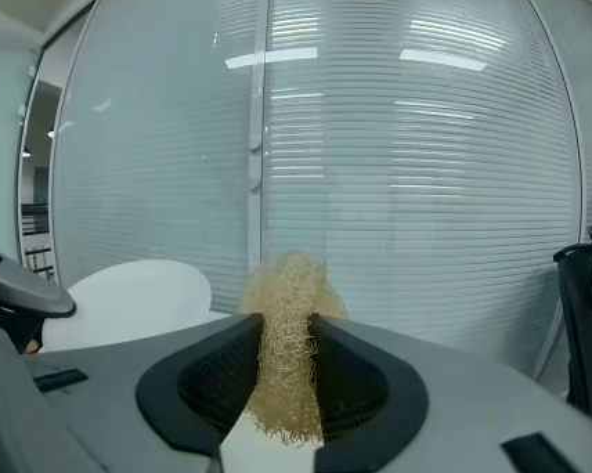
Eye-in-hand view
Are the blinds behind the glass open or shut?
The blinds are shut.

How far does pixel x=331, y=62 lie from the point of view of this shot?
40.7cm.

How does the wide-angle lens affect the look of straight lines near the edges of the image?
They look curved.

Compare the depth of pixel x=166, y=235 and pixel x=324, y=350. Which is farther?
Pixel x=166, y=235.

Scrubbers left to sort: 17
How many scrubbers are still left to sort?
There are 17 scrubbers left to sort.

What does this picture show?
A black-fingered gripper holds a tan, stringy, mesh-like object in front of glass panels with closed blinds, with a white rounded chair back off to the left.

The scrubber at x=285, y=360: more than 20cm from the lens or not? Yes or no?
No.

